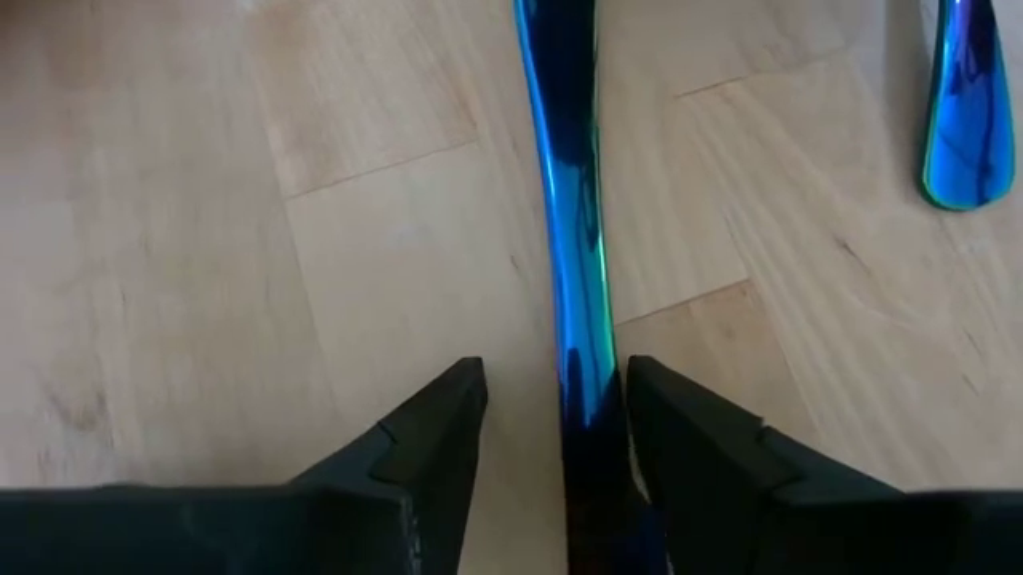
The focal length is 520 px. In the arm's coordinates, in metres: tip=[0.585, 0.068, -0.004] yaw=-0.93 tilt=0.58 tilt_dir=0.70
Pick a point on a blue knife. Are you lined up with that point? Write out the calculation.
Blue knife: pixel (568, 240)
Where the gripper would land: (563, 382)
Offset right in the image: about 0.001 m
Offset up in the image: about 0.027 m
Image right, in the arm's axes = (cos(yaw), sin(yaw)) = (cos(-0.93), sin(-0.93)) = (0.598, -0.802)
Image up, in the arm's axes = (-sin(yaw), cos(yaw)) = (0.802, 0.598)
Move = offset right * image right + offset up * image up = 0.001 * (0.598, -0.802) + 0.027 * (0.802, 0.598) = (0.022, 0.015) m
Target = tip + move = (0.585, 0.068) + (0.022, 0.015) = (0.607, 0.083) m
Distance to move = sqrt(0.022^2 + 0.015^2) = 0.027 m
Lined up (within 0.02 m)? 0.027 >= 0.02, so no
